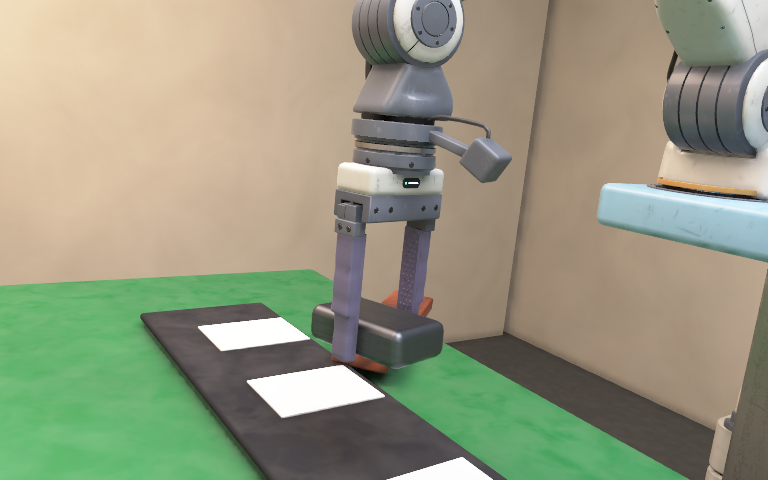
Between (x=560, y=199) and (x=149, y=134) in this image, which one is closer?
(x=149, y=134)

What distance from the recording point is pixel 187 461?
0.54m

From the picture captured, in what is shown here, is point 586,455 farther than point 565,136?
No

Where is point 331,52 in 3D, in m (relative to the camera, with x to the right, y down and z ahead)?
(-0.201, -0.719, 2.373)

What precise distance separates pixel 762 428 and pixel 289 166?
1.87 m

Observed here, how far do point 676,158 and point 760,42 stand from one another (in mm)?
148

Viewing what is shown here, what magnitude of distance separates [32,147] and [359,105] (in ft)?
5.90

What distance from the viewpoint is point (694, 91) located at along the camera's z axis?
2.137 feet

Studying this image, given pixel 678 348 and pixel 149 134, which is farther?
pixel 678 348

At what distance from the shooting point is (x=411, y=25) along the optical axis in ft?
1.38

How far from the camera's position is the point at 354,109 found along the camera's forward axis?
18.50 inches

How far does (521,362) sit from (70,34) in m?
2.21

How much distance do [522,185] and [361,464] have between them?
2.68 meters

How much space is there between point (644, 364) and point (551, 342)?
0.50 metres

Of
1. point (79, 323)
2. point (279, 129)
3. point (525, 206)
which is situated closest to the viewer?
point (79, 323)

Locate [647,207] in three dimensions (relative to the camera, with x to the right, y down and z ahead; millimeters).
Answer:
(283, -35, 665)

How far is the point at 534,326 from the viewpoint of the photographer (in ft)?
10.18

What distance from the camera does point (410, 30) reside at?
1.382ft

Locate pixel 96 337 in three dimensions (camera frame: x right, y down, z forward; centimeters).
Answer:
(-36.6, 12.4, 78.8)

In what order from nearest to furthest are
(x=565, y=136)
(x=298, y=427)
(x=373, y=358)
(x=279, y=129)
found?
(x=373, y=358) < (x=298, y=427) < (x=279, y=129) < (x=565, y=136)

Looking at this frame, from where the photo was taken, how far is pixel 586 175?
281.7 cm

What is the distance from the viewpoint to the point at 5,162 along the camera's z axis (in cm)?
187.4

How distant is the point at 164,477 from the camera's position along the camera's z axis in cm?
50.9
